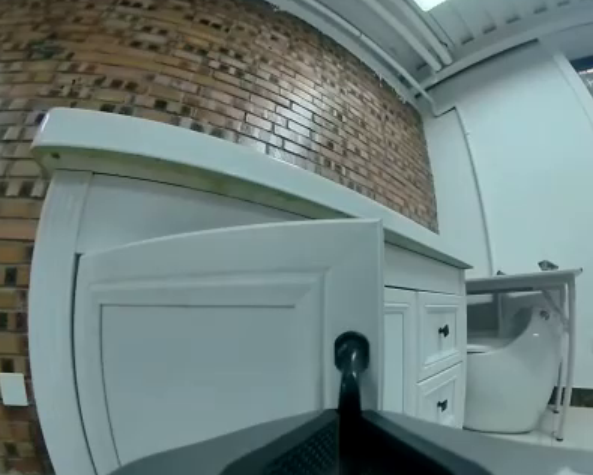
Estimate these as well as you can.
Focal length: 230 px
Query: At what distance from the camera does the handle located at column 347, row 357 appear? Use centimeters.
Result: The camera is 10.5 cm from the handle located at column 347, row 357.
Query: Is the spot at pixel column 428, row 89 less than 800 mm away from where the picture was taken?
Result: no
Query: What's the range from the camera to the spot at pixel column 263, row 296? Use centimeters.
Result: The spot at pixel column 263, row 296 sits about 13.7 cm away.
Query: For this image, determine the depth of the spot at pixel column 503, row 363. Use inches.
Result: Maybe 23.2 in.
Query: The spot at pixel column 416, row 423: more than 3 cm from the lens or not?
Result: yes
